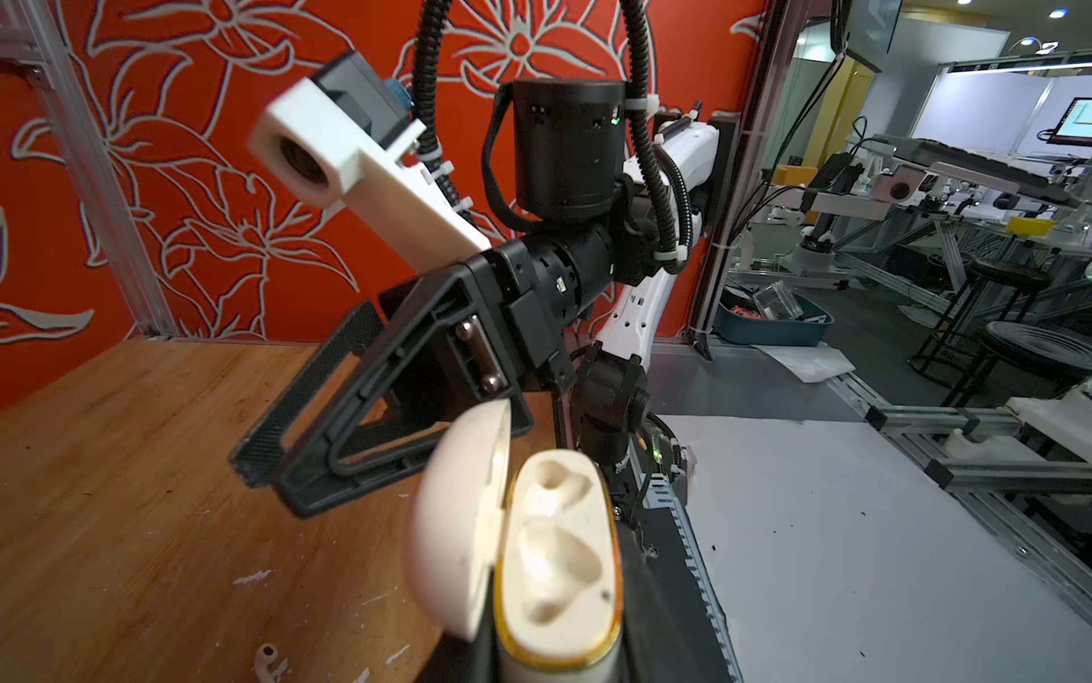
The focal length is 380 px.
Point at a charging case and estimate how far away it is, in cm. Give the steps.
Pixel: (536, 537)
Edges: (405, 538), (616, 540)
Apparent size = √((616 - 405)² + (540 - 538)²) = 211 px
Real size ≈ 3.6 cm
Distance from the camera = focal length × real size / apparent size = 380 × 3.6 / 211 = 6.5 cm
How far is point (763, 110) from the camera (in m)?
0.597
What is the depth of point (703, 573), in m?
0.385
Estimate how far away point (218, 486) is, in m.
0.421
